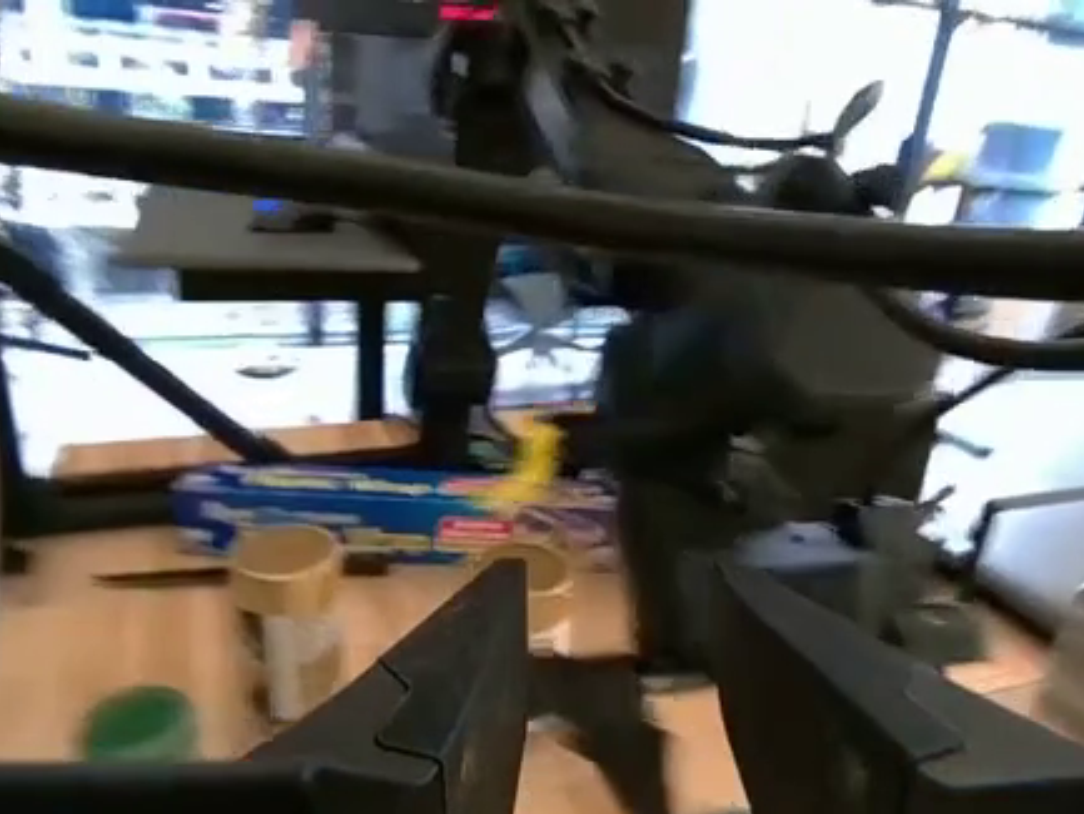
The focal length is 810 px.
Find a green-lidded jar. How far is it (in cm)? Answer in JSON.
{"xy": [141, 730], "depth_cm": 32.4}
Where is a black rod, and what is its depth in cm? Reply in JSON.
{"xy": [13, 266], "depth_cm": 57.3}
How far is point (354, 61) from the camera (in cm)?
279.2
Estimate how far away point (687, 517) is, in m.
0.270
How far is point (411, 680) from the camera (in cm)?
7.0
